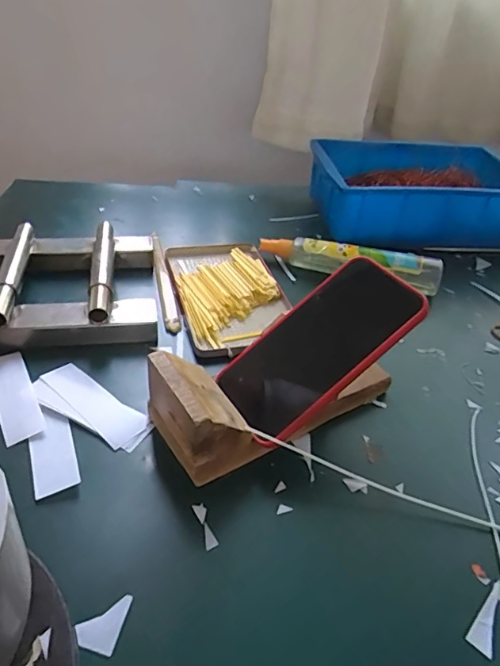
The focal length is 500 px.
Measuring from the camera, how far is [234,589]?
31.8 centimetres

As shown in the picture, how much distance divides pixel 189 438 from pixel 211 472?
38mm

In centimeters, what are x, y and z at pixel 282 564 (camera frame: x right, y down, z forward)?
(2.0, 15.1, 33.5)

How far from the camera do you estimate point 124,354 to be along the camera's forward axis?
0.487 m

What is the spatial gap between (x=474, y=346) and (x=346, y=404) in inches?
7.26

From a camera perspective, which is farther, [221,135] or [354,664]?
[221,135]

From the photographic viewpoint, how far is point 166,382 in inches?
14.29

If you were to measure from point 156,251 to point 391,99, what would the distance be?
2.232 ft

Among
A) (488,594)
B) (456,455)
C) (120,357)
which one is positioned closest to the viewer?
(488,594)

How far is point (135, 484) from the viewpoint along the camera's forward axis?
14.60 inches

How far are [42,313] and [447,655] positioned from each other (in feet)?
1.339

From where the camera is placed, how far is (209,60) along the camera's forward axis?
0.986 m

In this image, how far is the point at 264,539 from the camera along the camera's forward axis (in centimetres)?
34.6

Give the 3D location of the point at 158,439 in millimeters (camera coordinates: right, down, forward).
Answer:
(-75, 86, 405)

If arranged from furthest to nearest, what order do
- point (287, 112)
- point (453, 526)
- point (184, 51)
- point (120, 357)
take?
point (184, 51) > point (287, 112) > point (120, 357) > point (453, 526)

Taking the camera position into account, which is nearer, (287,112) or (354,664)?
(354,664)

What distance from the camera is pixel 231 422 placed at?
0.368 m

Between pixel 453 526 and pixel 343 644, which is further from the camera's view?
pixel 453 526

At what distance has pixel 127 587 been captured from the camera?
12.11 inches

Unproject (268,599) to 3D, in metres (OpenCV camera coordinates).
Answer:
(0.010, 0.164, 0.317)

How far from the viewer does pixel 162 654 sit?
0.284m

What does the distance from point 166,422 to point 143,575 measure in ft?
0.356

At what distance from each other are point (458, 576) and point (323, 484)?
0.102m
